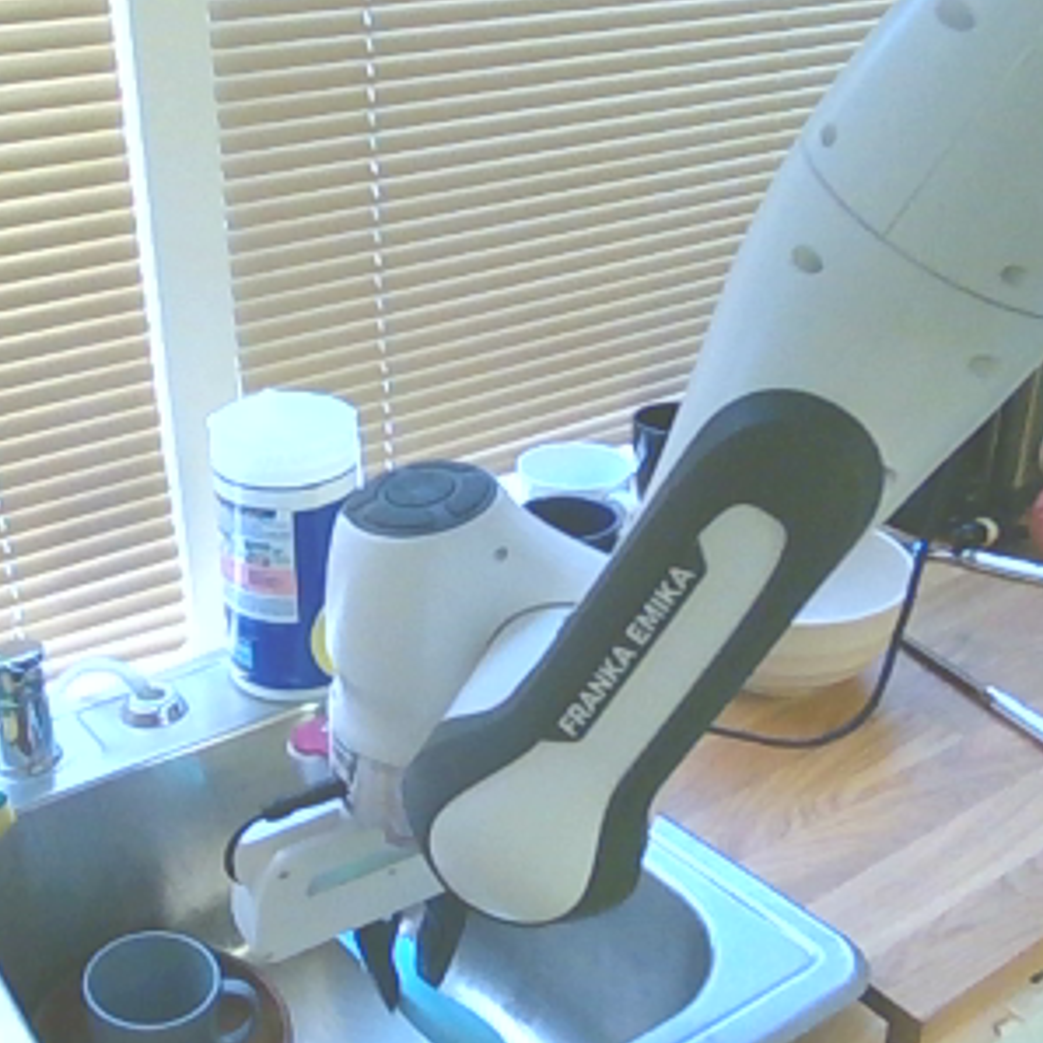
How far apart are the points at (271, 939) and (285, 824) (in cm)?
6.3
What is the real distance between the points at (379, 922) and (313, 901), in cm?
6.2
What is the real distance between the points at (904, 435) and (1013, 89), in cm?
10.7
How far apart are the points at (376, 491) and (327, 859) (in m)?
0.194
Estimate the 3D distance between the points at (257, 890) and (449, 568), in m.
0.202
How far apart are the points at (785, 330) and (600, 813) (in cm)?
18.7
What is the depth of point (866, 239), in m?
0.426
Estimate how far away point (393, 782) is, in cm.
65.6
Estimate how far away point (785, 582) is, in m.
0.448
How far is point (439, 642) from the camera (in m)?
0.609
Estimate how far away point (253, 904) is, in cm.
68.3
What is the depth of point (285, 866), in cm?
67.2
